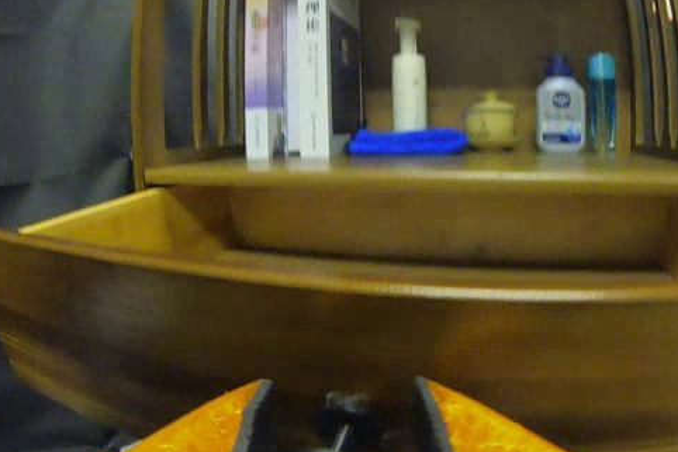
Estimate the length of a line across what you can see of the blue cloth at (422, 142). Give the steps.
True size ≈ 13.7 cm
Edges: (349, 142), (467, 142)
Apparent size = 467 - 349 = 118 px
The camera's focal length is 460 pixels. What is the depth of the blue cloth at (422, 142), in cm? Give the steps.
Depth = focal length × true size / apparent size = 460 × 13.7 / 118 = 53.4 cm
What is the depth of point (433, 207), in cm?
44.7
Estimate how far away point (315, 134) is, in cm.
51.5
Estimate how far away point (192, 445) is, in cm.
9.8
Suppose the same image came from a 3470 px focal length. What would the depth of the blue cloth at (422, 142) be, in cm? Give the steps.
Depth = focal length × true size / apparent size = 3470 × 13.7 / 118 = 402.9 cm
